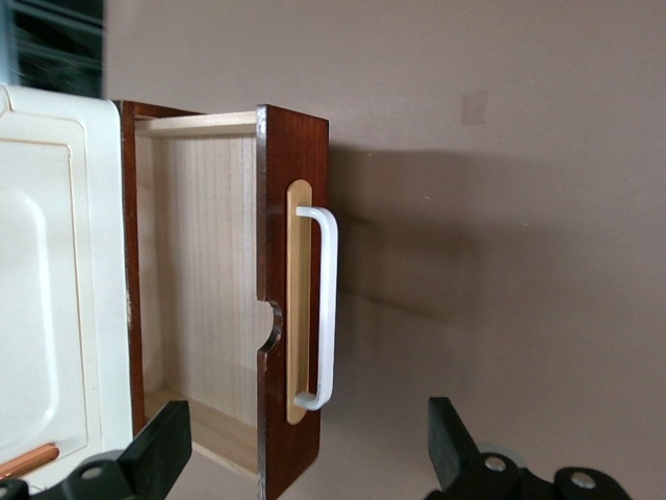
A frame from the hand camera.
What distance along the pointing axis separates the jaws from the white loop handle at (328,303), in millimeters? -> 154 mm
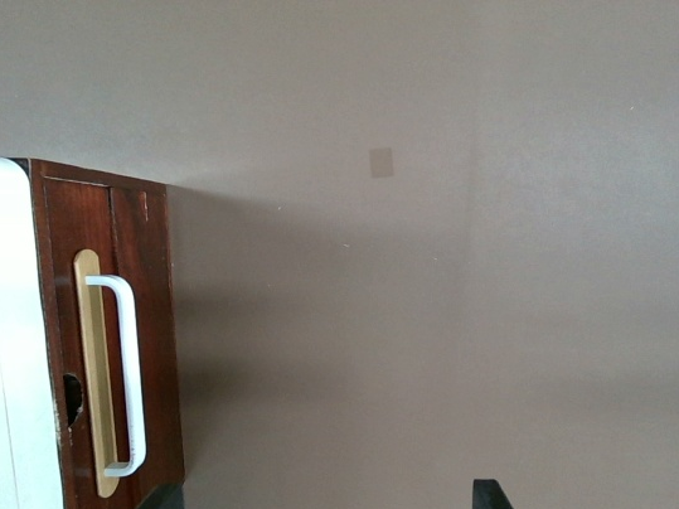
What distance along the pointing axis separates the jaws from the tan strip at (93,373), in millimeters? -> 226 mm
